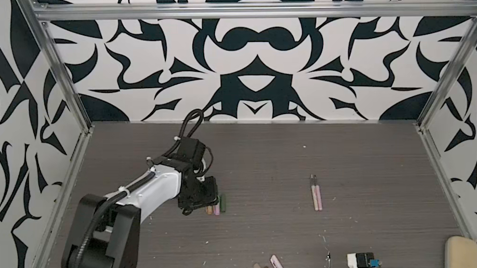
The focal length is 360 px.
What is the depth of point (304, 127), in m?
1.27
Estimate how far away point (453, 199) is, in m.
1.09
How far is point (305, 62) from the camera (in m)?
1.11
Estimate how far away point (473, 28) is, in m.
0.98
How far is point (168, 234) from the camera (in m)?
0.97
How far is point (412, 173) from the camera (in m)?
1.13
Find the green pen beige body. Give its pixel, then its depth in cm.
(312, 189), 105.5 cm
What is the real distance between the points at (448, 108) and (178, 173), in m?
0.93
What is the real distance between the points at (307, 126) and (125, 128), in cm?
64.2
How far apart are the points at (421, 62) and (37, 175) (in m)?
1.19
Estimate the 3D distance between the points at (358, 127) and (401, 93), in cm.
17.6
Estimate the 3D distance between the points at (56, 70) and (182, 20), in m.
0.42
